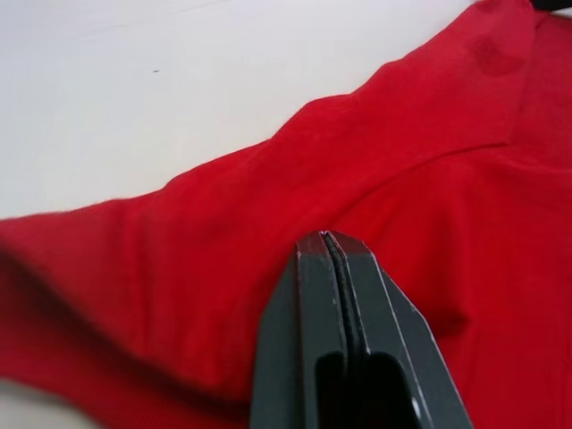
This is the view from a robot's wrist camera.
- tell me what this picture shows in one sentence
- it's a close view of a wrinkled red cloth lying on a pale surface, with a dark gripper poking up from the bottom edge.
- Please report the distance between the lens and the point at (x=429, y=133). Give it in centimetres.
- About 13.8 cm
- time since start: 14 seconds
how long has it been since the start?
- it's been 14 seconds since the start.
- Give me the range from the camera to point (x=324, y=292). Give it in centimetres.
- About 6.5 cm
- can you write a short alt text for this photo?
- a dark gripper in front of rumpled red cloth on a white surface.
- Range to point (x=458, y=165)? Give it in centimetres.
- About 12.7 cm
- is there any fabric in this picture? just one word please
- yes
